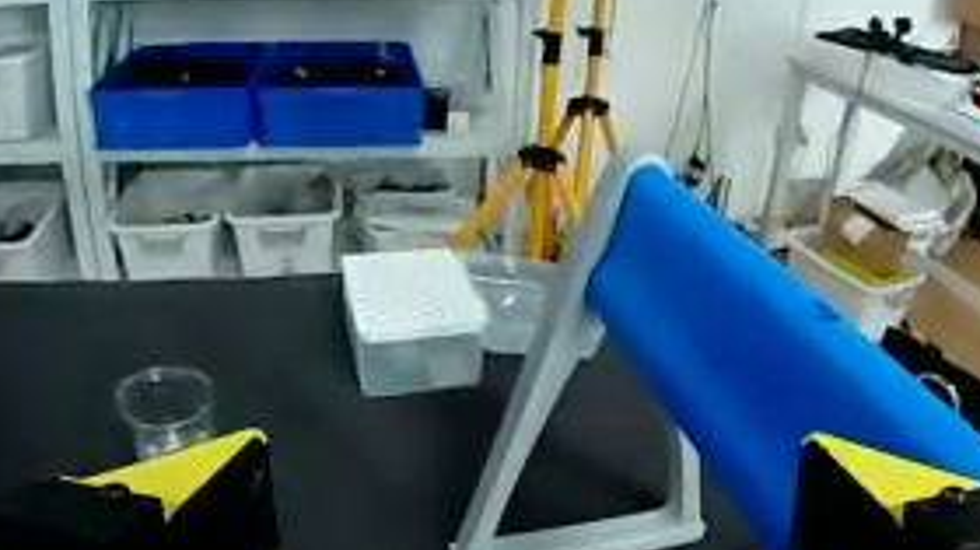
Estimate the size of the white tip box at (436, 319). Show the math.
Real size ≈ 11.1 cm
Edges: (349, 327), (488, 315)
Size in pixels = √((488 - 349)² + (327 - 315)²) = 140 px
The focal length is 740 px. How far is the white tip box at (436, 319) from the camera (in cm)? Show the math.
Depth = focal length × real size / size in pixels = 740 × 11.1 / 140 = 58.7 cm
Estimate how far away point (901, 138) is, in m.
3.043
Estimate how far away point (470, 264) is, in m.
0.705
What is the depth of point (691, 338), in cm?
26.1
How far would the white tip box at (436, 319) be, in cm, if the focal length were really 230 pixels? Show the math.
Depth = focal length × real size / size in pixels = 230 × 11.1 / 140 = 18.2 cm
